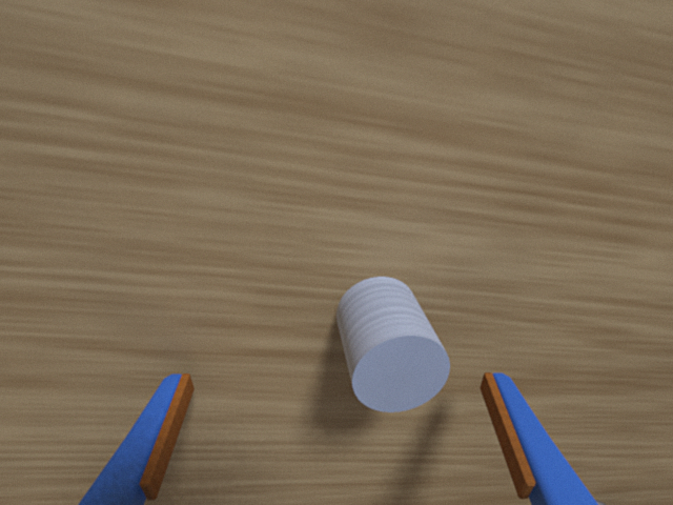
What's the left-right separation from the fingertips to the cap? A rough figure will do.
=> 1 cm right.
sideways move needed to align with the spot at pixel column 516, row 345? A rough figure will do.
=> 6 cm right.
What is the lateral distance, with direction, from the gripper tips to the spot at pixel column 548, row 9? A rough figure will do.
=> 4 cm right.
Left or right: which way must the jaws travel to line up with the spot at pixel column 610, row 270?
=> Right.
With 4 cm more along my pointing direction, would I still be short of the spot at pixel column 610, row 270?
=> No.
